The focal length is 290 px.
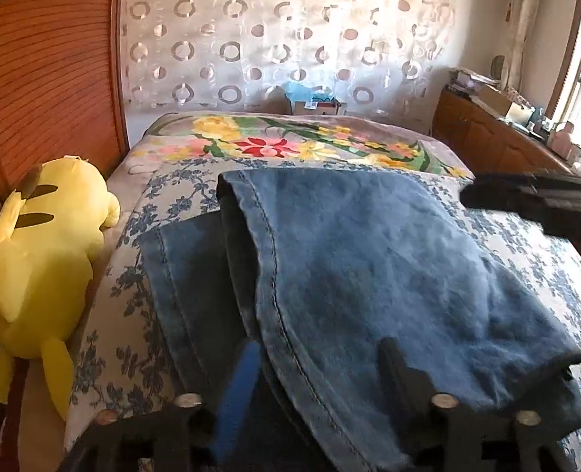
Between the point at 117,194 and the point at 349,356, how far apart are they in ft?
2.406

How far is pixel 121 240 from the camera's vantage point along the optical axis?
25.1 centimetres

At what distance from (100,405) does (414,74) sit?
7.558 ft

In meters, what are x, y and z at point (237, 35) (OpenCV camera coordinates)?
(-0.369, -1.291, 1.548)

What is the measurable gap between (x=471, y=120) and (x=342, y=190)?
195.6cm

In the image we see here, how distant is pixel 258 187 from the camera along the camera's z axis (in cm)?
19.1

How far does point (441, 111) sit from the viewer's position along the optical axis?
1.894 m

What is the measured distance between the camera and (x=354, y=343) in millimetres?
152

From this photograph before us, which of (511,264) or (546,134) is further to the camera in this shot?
(546,134)

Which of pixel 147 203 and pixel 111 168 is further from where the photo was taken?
pixel 111 168

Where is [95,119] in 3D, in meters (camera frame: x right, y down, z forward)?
(-0.662, -0.416, 0.781)

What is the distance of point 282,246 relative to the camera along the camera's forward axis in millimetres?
173

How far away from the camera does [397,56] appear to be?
168.6 centimetres

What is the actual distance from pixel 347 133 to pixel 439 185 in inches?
36.68

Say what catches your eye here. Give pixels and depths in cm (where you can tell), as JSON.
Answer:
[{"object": "bed", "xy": [562, 277], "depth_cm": 27.9}, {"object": "wooden sideboard", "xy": [496, 139], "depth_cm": 141.3}, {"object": "floral blanket", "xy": [296, 144], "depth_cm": 108.3}, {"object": "blue denim pants", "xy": [363, 277], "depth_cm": 18.4}, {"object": "yellow plush toy", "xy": [44, 258]}]

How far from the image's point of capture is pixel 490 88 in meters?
1.446

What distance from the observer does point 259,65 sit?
1.708 m

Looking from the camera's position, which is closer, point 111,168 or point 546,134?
point 111,168
